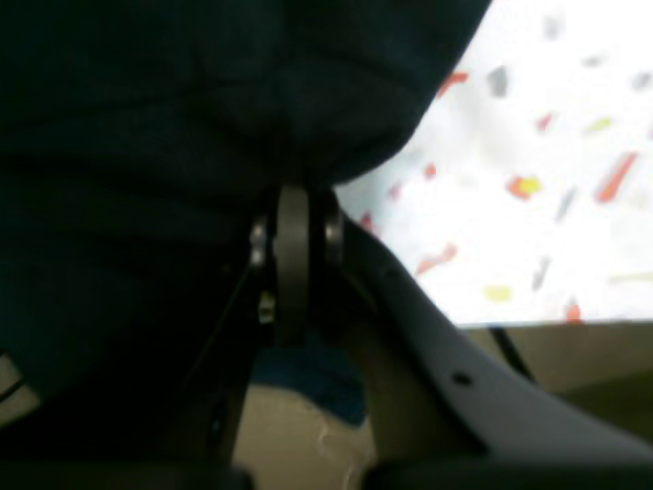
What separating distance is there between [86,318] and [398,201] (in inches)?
5.25

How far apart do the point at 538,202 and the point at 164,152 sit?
0.440ft

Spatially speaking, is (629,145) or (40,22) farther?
(629,145)

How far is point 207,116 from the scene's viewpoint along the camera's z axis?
117mm

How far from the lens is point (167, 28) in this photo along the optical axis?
4.10 inches

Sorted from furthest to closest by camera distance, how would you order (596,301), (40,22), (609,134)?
(596,301) > (609,134) > (40,22)

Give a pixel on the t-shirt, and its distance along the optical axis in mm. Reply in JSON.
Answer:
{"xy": [108, 171], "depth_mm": 124}

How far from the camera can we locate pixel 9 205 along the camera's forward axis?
0.13 m

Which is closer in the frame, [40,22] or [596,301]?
[40,22]

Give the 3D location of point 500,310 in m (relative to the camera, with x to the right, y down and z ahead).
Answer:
(0.074, 0.028, 0.164)

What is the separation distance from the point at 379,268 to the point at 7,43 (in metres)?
0.13

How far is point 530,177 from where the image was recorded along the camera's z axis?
0.14 meters

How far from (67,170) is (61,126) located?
0.59 inches

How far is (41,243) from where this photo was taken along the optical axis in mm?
133

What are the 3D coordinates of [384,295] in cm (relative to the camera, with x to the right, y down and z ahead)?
(1.2, 1.0, 7.6)

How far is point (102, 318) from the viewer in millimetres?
148

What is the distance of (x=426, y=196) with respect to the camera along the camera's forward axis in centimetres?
13.9

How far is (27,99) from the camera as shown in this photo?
0.369 ft
